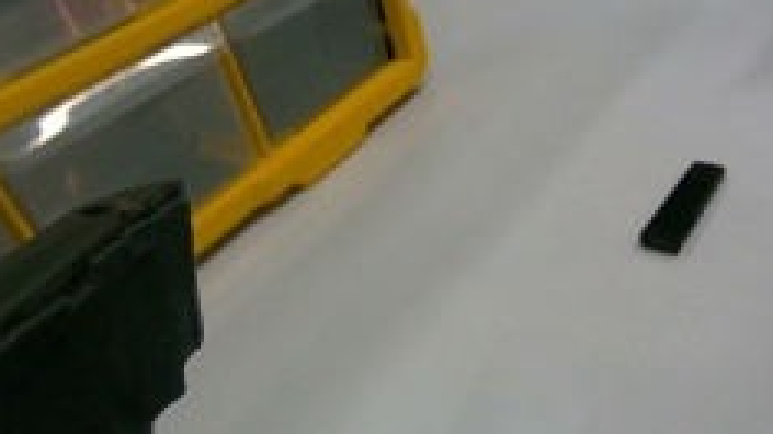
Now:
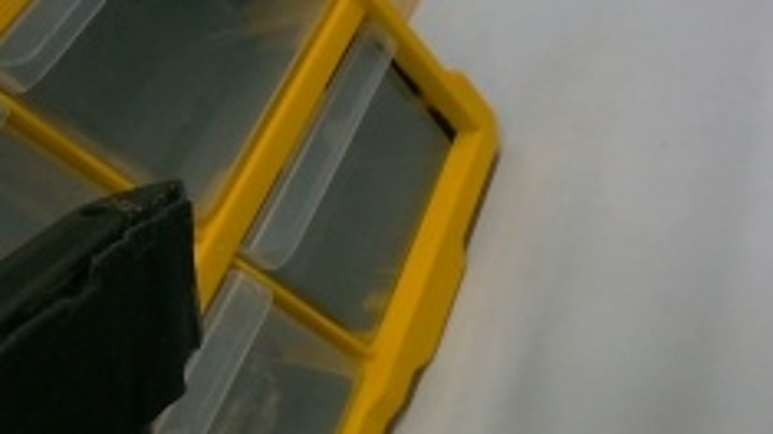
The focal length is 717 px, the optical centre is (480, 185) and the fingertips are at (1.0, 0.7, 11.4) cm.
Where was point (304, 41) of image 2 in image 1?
out of view
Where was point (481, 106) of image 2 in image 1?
[421, 44]
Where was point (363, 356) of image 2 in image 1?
[262, 153]
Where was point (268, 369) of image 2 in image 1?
[180, 117]
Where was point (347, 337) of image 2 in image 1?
[259, 128]
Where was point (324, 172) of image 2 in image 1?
[294, 3]
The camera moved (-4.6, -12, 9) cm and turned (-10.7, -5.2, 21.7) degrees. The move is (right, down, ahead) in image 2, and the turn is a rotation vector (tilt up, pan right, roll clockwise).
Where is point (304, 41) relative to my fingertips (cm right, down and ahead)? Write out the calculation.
Match in image 1: out of view, so can't triangulate
Estimated depth ~ 28.1 cm
Right of the camera = (x - centre x) * depth / focal length = (304 - 480) * 28.1 / 717 = -6.9 cm
Down from the camera = (y - centre y) * depth / focal length = (41 - 185) * 28.1 / 717 = -5.6 cm
From the fingertips = (right, down, depth) - fingertips = (-6.9, -5.6, 28.1) - (1.0, 0.7, 11.4) = (-7.9, -6.3, 16.7) cm
Would the fingertips close on that exact spot? no
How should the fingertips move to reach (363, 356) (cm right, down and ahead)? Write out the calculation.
Match in image 1: (262, 153)
Lens distortion: small
With the camera's turn undone = (262, 153) rotated by (10.7, 5.2, -21.7) degrees = (306, 93)
Shift in y = 93 - 356 = -263 px
Pixels from centre = 93 - 185 = -92 px
Depth = (focal length * move down - pixels from centre * move ahead) / shift = (717 * (-12) - (-92) * 9) / (-263) = (-8604 - (-828)) / (-263) = -7776 / (-263) = 29.6 cm
Right of the camera = (x - centre x) * depth / focal length = (363 - 480) * 29.6 / 717 = -4.8 cm
Down from the camera = (y - centre y) * depth / focal length = (356 - 185) * 29.6 / 717 = 7.1 cm
From the fingertips = (right, down, depth) - fingertips = (-4.8, 7.1, 29.6) - (1.0, 0.7, 11.4) = (-5.8, 6.4, 18.2) cm
Would the fingertips close on that exact spot? no
